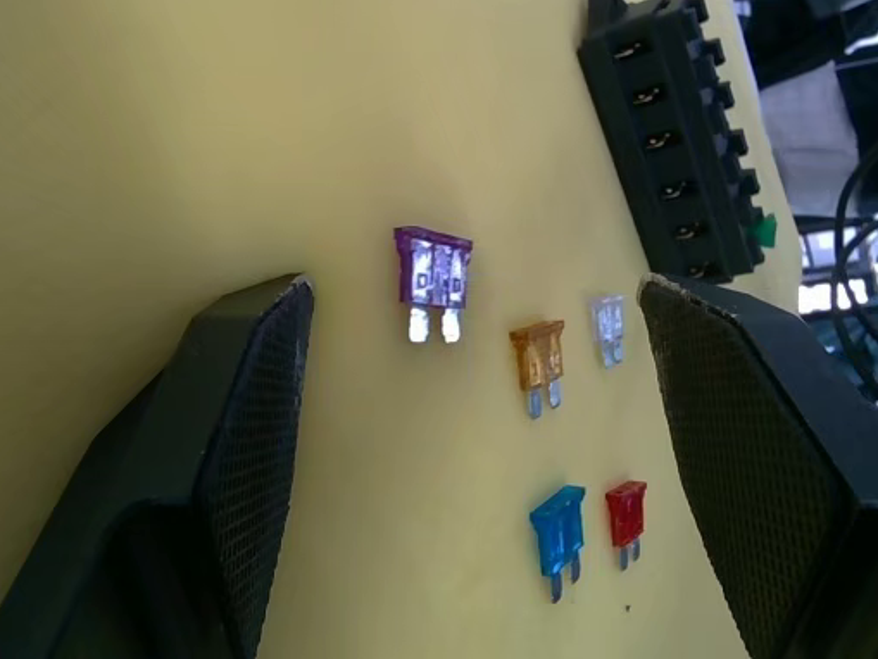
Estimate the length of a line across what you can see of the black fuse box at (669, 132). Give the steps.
True size ≈ 3.8 cm
Edges: (611, 151), (725, 115)
Size in the image = √((725 - 611)² + (151 - 115)²) = 120 px
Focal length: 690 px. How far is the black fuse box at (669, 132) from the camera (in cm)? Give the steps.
Distance = focal length × true size / size in the image = 690 × 3.8 / 120 = 21.9 cm
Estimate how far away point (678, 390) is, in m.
0.088
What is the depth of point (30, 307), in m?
0.070
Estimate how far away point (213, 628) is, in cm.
6.3
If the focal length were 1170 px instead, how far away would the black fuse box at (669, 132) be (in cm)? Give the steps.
Distance = focal length × true size / size in the image = 1170 × 3.8 / 120 = 37.0 cm
